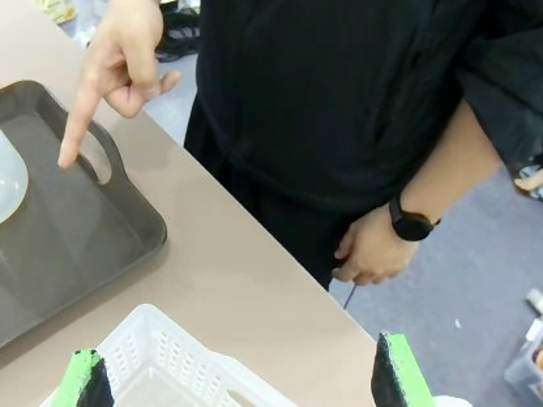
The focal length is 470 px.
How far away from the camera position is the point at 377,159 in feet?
1.63

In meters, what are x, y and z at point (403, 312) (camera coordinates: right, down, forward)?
(0.444, 0.354, 1.499)

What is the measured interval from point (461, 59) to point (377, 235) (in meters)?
0.23

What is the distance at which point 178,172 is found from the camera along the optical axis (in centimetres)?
47.9

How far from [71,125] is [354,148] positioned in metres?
0.28

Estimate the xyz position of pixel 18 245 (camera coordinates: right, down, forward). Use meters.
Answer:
(-0.228, 0.036, 0.386)

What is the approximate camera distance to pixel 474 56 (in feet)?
1.27

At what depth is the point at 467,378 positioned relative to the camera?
139.7 centimetres

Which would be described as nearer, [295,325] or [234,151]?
[295,325]

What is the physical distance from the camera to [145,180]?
463 mm

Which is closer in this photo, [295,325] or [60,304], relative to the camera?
[60,304]

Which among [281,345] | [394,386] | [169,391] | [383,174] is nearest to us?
[394,386]

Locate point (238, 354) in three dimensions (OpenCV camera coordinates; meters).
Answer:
(-0.026, 0.123, 0.372)

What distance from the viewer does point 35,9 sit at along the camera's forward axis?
0.63m

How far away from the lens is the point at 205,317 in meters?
0.39

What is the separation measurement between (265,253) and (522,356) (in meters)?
1.31

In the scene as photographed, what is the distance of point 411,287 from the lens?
1.56 meters

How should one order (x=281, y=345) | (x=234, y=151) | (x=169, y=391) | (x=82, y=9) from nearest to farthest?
(x=169, y=391) → (x=281, y=345) → (x=234, y=151) → (x=82, y=9)

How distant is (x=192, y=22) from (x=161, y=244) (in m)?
2.00

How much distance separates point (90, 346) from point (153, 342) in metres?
0.07

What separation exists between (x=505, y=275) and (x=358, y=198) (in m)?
1.44

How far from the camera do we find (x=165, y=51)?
2.03 m

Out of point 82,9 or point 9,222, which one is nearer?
point 9,222
